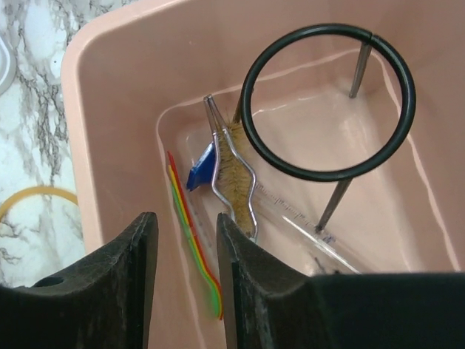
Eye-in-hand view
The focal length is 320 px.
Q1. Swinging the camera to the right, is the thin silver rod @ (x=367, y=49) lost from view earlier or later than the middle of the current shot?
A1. Later

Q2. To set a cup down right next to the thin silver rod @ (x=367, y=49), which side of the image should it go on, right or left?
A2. Right

